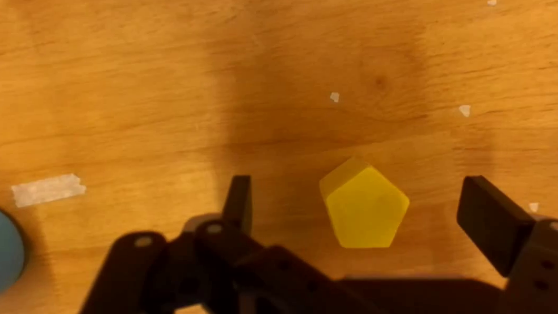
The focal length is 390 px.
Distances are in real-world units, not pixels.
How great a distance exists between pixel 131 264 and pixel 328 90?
0.15m

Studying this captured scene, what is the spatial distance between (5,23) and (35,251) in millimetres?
128

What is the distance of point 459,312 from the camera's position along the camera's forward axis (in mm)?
83

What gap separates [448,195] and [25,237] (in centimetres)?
24.4

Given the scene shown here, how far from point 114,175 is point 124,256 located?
0.13 m

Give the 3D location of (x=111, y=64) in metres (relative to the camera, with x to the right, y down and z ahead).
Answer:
(-0.092, -0.051, 0.215)

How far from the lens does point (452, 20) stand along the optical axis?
0.678 ft

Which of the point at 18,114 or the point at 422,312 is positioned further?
the point at 18,114

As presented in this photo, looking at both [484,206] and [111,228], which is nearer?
[484,206]

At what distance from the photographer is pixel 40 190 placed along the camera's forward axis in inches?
8.80

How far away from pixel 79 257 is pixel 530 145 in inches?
10.42

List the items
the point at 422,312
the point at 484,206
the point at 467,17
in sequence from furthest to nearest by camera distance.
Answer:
the point at 467,17 → the point at 484,206 → the point at 422,312

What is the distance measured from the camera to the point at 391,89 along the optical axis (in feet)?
0.69

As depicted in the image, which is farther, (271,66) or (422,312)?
(271,66)

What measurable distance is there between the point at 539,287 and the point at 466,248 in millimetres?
150

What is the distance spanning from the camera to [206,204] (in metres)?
0.22

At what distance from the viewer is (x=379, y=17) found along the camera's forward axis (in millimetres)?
208

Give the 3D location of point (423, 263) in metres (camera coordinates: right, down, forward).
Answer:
(0.084, 0.062, 0.222)

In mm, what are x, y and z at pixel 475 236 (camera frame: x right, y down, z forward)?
(76, 30, 146)

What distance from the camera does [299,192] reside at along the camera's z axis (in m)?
0.22

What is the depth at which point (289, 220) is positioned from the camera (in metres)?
0.22

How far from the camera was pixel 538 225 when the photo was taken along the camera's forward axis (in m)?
0.12

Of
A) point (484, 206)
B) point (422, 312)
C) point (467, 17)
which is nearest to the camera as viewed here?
point (422, 312)
